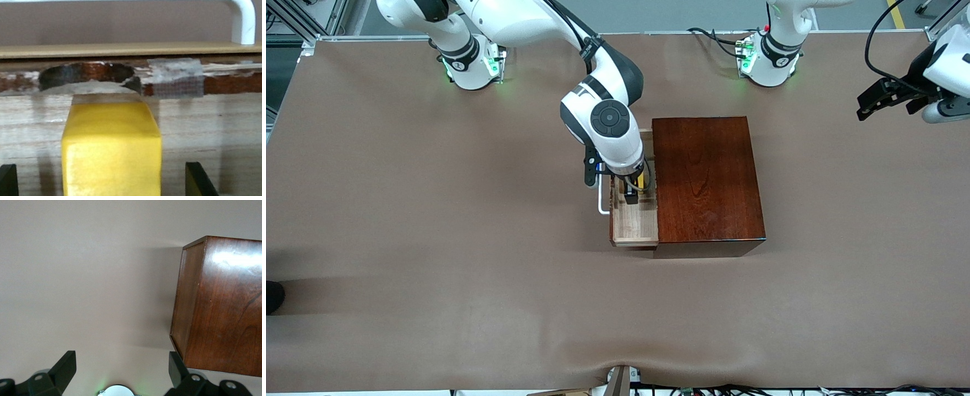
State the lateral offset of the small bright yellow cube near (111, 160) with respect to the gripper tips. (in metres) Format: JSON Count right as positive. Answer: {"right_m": 0.006}
